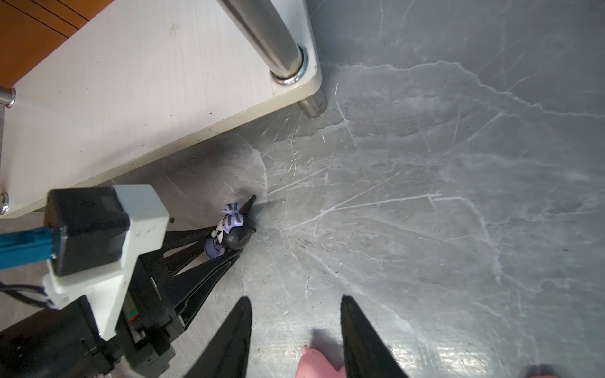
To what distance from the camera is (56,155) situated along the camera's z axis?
0.26 metres

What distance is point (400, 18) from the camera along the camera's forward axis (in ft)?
0.65

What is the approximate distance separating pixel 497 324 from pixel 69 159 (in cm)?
44.5

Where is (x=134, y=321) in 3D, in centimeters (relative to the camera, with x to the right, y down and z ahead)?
(-11.4, 8.4, 14.5)

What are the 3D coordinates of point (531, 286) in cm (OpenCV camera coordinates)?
(15.6, 6.2, 15.5)

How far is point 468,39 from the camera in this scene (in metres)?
0.18

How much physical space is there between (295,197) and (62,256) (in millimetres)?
161

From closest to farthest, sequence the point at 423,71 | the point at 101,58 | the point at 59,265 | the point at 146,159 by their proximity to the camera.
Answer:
1. the point at 59,265
2. the point at 423,71
3. the point at 146,159
4. the point at 101,58

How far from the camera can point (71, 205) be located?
3.81 inches

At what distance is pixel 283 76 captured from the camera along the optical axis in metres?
0.15

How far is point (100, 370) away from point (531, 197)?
32.1cm

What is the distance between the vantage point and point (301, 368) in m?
0.18

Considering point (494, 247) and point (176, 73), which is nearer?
point (494, 247)

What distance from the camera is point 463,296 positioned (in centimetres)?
16.7

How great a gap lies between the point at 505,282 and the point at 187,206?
12.18 inches

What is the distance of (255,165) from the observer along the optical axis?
23.7cm

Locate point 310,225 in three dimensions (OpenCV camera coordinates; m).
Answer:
(0.007, 0.033, 0.211)

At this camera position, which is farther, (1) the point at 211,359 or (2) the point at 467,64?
(2) the point at 467,64

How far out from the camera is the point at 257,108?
17.0 cm

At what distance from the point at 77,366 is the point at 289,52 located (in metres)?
0.23

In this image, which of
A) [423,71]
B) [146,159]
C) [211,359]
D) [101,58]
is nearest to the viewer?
[211,359]

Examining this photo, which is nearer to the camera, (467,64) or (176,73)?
(467,64)

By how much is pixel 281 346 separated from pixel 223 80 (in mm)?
234
